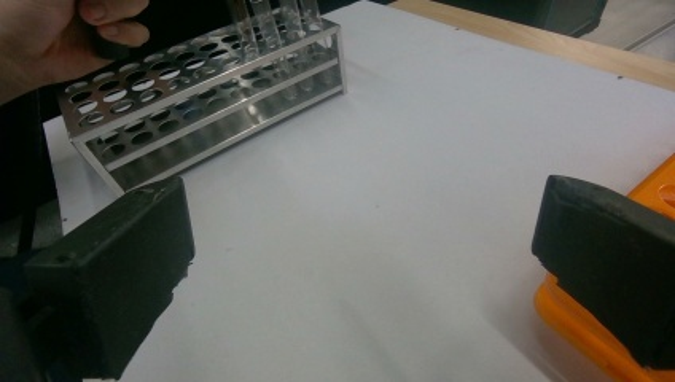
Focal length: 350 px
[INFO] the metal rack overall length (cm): 24.1
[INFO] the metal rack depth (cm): 26.7
